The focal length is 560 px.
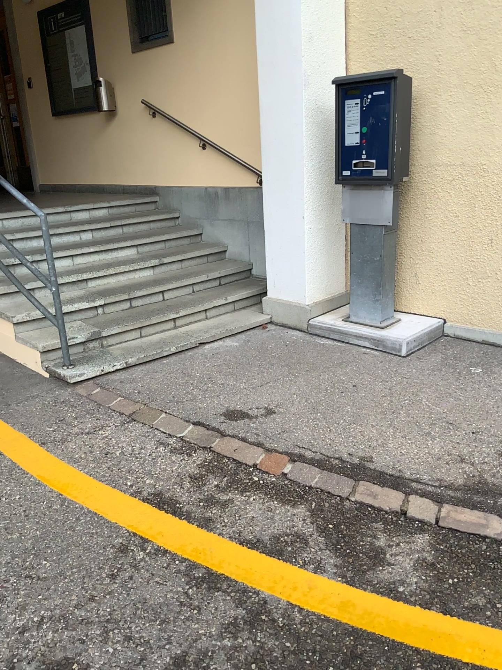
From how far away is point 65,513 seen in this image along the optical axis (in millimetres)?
2375

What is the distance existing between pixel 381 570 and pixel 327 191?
3.00 meters

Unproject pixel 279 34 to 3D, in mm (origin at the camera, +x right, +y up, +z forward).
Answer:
(204, 2005, 3795)

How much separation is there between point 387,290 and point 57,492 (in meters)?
2.53

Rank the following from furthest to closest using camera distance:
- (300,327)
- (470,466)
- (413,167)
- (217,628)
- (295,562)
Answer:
(300,327) > (413,167) > (470,466) > (295,562) > (217,628)

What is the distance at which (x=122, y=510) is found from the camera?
7.77 ft

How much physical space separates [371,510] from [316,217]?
2.51m

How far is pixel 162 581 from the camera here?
6.53 ft

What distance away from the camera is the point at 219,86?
16.1 feet

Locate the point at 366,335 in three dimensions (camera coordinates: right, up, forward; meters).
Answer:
(0.83, -0.05, 3.99)

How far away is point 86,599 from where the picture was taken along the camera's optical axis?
1928 mm

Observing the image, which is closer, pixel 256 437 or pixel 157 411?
pixel 256 437

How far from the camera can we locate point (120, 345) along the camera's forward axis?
12.8ft

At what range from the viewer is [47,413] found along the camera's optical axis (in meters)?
3.22

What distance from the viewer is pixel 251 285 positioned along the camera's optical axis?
488 centimetres

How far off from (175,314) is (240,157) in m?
1.57

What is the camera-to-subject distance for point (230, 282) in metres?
4.86

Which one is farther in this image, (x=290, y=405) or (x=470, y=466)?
(x=290, y=405)

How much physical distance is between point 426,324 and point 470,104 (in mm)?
1482

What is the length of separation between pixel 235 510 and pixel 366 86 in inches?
107

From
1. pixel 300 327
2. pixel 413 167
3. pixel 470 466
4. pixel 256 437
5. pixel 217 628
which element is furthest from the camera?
pixel 300 327

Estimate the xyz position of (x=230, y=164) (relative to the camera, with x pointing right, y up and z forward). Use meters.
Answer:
(-0.18, 1.46, 4.98)
